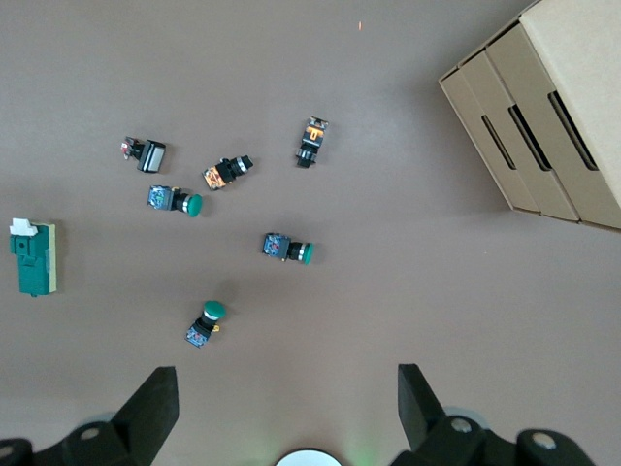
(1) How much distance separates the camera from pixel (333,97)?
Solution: The depth is 590 millimetres.
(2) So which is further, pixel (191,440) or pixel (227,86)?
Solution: The more distant is pixel (191,440).
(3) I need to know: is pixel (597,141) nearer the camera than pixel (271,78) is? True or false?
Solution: True
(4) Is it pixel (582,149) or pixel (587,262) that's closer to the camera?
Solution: Pixel (582,149) sits closer.
